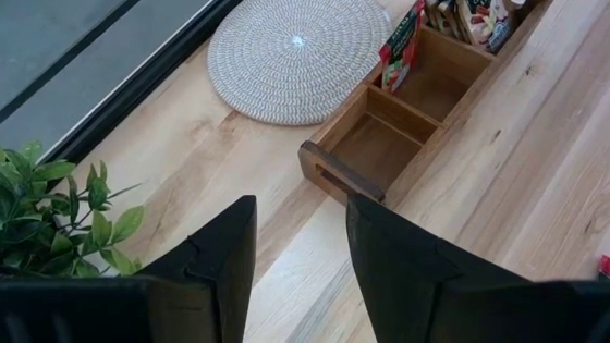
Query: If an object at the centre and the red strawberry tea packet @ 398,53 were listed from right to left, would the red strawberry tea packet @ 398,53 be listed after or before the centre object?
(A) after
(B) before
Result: B
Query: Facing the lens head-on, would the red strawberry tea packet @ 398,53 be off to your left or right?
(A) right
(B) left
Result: B
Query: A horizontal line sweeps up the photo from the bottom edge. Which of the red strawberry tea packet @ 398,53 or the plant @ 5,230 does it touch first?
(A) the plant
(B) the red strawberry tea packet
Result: A
